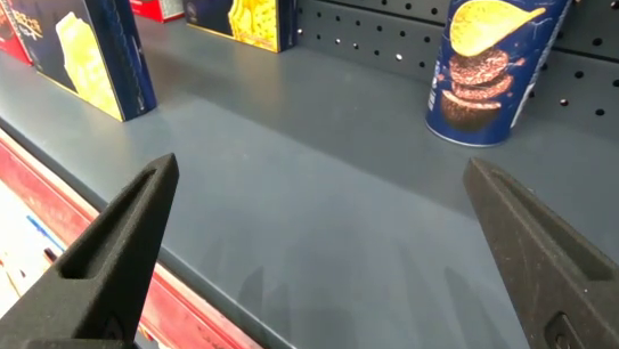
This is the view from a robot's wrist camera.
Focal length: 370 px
Q: Who's closer to the camera, the spot at column 372, row 78 or the spot at column 478, row 121?
A: the spot at column 478, row 121
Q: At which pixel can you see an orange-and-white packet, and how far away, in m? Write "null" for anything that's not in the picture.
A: null
Q: Find a blue chips can. Give the pixel, then the depth in m. Write "null" for anything that's not in the picture.
A: column 494, row 53, 0.26 m
